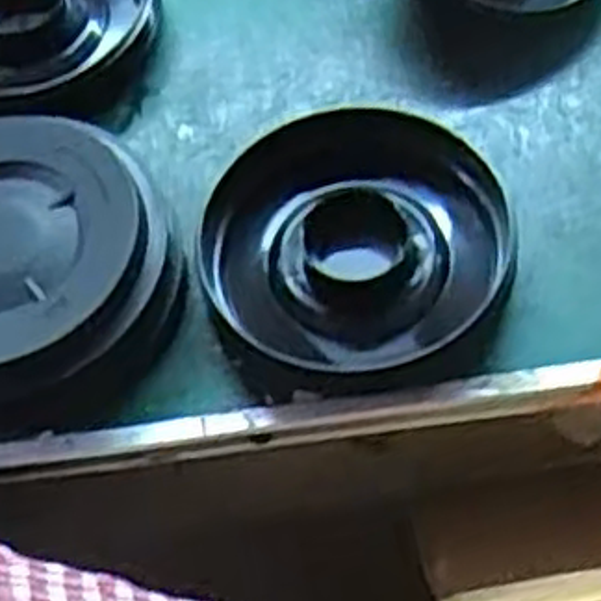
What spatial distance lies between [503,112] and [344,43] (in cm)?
8.3

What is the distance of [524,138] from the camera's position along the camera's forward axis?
49.5 centimetres

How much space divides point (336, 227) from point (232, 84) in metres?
0.098

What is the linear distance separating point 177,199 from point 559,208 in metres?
0.161

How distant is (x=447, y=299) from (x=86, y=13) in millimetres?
230

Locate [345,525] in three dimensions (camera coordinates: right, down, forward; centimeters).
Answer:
(2.3, 11.4, 59.2)

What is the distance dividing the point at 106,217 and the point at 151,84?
115 mm

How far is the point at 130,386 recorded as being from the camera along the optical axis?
0.453m

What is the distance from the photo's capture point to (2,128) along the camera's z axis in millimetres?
466

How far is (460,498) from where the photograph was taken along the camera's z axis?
23.17 inches

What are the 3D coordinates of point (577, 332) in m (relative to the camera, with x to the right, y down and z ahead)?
(0.108, 0.013, 0.447)

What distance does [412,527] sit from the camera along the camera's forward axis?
0.599 m

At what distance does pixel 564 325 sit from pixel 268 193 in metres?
0.132

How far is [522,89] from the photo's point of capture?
1.676 feet

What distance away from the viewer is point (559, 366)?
0.437 metres

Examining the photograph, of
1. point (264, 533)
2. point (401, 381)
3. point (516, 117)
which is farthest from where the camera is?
point (264, 533)

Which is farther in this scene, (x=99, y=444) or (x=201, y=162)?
(x=201, y=162)

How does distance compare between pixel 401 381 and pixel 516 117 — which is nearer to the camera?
pixel 401 381

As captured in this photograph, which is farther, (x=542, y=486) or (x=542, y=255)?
(x=542, y=486)

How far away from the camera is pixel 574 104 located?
1.645 ft

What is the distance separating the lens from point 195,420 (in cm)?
44.1

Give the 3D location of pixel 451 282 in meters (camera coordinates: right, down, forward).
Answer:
(0.060, -0.007, 0.457)

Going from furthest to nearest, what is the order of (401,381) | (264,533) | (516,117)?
(264,533)
(516,117)
(401,381)
